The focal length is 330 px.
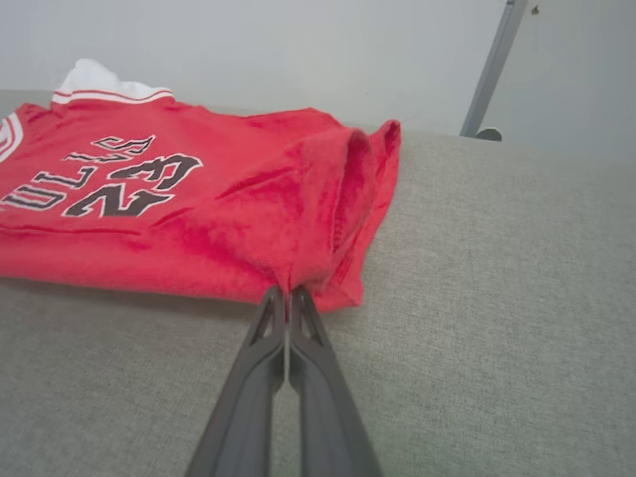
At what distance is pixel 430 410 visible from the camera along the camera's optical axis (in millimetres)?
167

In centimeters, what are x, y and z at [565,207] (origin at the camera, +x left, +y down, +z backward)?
(-19.9, -2.5, -28.0)

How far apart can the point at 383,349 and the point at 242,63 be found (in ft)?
1.93

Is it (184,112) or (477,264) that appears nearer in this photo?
(477,264)

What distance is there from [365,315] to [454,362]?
0.05m

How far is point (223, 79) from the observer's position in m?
0.62

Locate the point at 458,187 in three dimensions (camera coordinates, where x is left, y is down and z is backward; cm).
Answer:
(-11.8, -4.3, -28.9)

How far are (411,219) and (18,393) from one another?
27.4cm

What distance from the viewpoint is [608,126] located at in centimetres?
62.1

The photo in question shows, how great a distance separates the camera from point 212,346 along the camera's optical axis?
18.1 centimetres

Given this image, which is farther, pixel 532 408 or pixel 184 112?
pixel 184 112

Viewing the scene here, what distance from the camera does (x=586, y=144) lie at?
2.145 feet

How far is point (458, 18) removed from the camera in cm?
47.6

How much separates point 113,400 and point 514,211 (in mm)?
304

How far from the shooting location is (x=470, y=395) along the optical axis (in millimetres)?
173

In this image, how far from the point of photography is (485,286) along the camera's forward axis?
0.22 metres

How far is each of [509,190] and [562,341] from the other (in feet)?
0.46

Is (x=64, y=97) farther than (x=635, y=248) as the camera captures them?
Yes

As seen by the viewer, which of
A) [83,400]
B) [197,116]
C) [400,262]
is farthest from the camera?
[197,116]

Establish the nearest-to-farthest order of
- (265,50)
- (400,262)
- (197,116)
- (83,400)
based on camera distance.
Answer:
(83,400), (400,262), (197,116), (265,50)

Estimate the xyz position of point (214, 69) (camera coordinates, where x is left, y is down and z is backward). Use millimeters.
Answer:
(199, -328, -613)

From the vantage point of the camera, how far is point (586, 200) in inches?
11.37

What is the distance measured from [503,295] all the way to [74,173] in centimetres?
34.2
